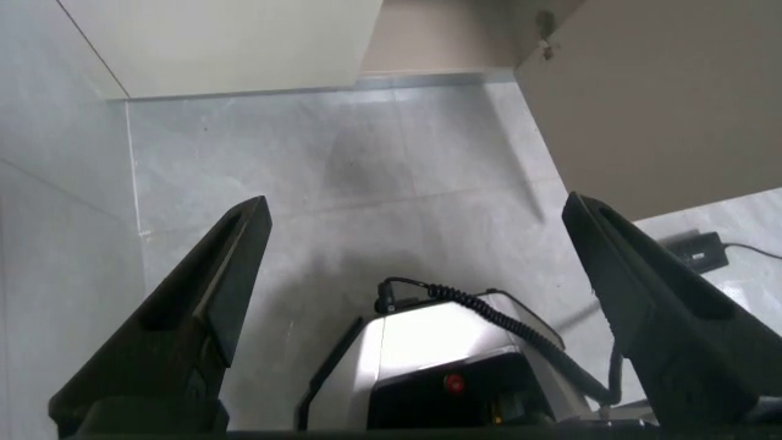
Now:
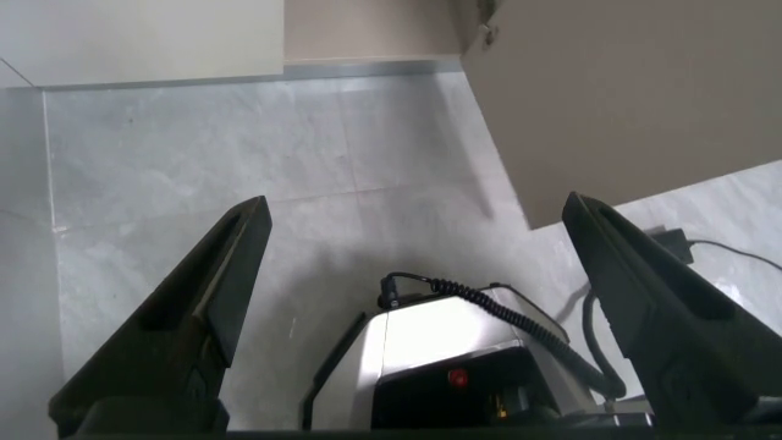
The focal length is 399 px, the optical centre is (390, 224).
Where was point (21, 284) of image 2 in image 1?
[121, 285]
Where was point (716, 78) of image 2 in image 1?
out of view
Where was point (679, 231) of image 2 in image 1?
[714, 234]
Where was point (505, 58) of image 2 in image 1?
[564, 71]
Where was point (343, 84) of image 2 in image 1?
[400, 94]
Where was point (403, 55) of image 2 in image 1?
[463, 67]
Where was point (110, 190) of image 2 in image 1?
[189, 195]
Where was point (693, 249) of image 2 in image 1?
[727, 252]
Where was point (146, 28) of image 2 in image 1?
[246, 44]
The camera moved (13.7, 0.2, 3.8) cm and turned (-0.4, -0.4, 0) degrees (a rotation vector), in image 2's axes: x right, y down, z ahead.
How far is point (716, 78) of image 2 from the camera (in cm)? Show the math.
In image 1: out of view, so can't triangulate
Estimated depth: about 45.1 cm
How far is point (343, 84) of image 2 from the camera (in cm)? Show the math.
In image 1: (400, 94)
Lens distortion: small
With the camera's turn undone = (400, 94) rotated by (0.4, 0.4, 0) degrees = (403, 91)
Parallax in x = 403 - 343 = 60 px
Pixels from centre = 403 - 390 = 13 px
Depth = (focal length * move right - pixels from centre * move ahead) / parallax = (399 * 13.7 - 13 * 3.8) / 60 = (5466.3 - 49.4) / 60 = 5416.9 / 60 = 90.3 cm
